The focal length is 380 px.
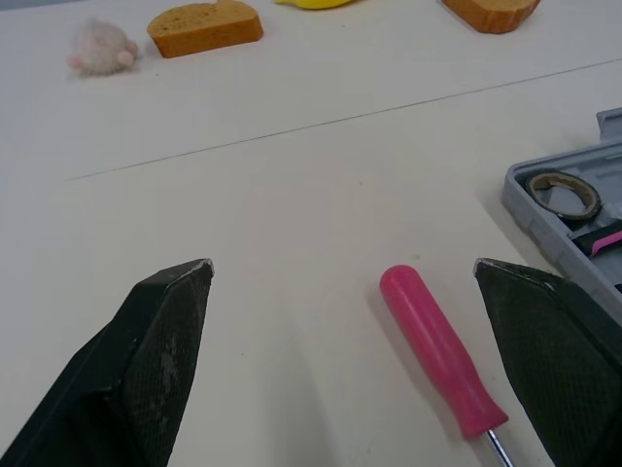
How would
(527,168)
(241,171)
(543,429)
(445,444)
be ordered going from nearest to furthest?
(543,429) → (445,444) → (527,168) → (241,171)

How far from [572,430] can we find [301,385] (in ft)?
0.437

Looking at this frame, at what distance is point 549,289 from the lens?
0.074m

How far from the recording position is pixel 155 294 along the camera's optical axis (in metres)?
0.072

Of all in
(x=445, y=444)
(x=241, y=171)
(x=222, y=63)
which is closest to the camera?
(x=445, y=444)

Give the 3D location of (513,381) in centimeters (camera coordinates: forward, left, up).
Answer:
(8.5, -4.5, -3.3)

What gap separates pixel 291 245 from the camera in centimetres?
23.8

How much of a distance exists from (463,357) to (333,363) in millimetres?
60

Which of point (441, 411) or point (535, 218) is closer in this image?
point (441, 411)

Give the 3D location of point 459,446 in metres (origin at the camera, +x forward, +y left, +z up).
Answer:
(0.164, -0.063, -0.091)

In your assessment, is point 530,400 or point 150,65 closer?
point 530,400

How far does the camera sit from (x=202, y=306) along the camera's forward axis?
0.310 ft

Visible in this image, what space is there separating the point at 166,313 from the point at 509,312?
0.241 ft

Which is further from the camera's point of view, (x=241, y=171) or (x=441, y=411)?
(x=241, y=171)

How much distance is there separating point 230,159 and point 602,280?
0.247 meters

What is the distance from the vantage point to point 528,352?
7.9 cm

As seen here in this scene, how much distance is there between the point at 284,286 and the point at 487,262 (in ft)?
0.450

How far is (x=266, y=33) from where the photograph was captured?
0.440 m

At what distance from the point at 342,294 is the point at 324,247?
0.115 feet

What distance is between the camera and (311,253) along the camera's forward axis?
0.765 feet

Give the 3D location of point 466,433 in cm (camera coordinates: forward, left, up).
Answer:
(15.9, -6.4, -8.3)

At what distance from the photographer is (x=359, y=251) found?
0.762 ft

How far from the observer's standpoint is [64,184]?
0.285 metres
